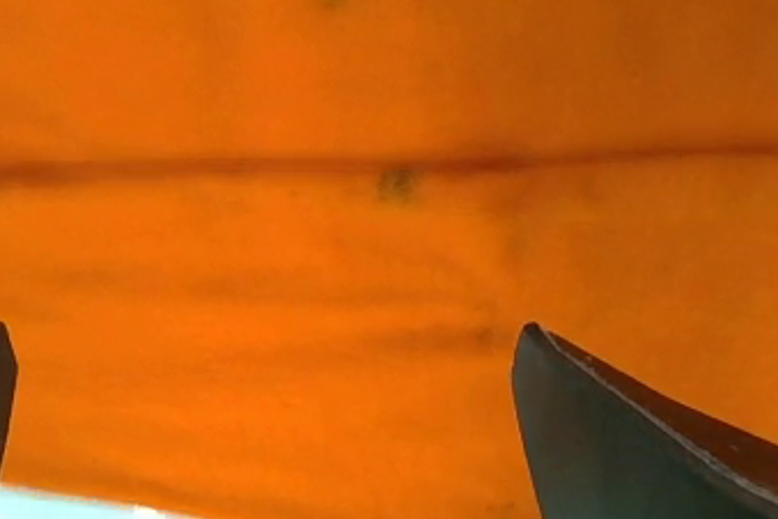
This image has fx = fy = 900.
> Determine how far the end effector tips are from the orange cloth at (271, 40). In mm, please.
110 mm.
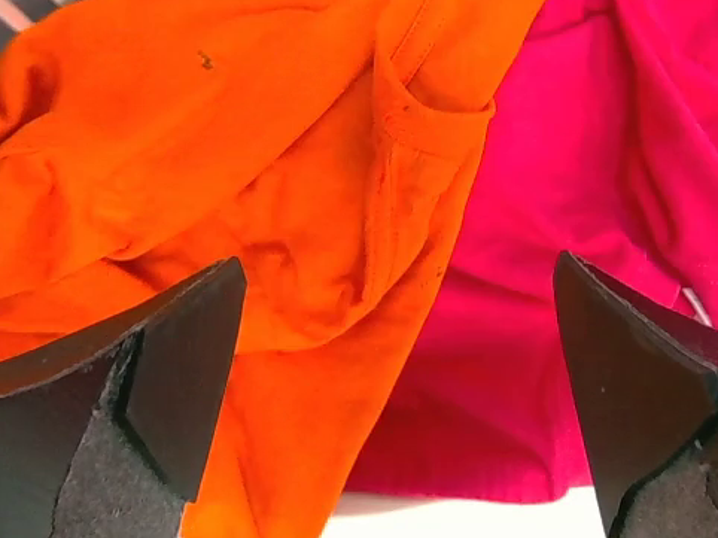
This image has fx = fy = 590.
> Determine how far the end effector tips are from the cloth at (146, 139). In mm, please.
137 mm.
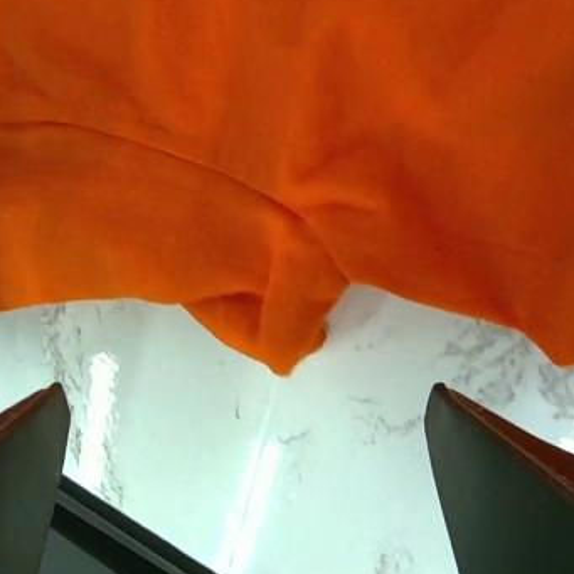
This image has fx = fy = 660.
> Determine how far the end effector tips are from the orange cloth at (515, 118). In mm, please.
97 mm.
